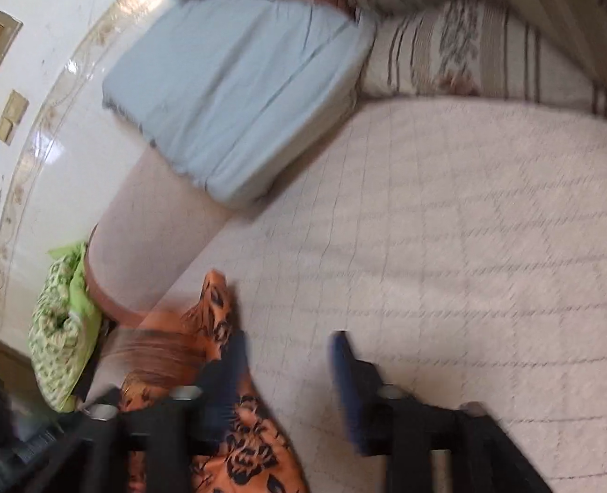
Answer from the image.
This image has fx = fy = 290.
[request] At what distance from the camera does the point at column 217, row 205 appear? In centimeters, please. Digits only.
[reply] 53.3
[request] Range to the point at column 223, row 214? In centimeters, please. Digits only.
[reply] 54.3
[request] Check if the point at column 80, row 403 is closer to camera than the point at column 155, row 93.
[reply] no
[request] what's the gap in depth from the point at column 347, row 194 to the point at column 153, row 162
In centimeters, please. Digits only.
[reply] 20.0
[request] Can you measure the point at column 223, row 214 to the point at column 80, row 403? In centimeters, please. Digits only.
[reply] 81.8
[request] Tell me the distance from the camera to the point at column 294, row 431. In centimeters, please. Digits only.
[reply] 20.9
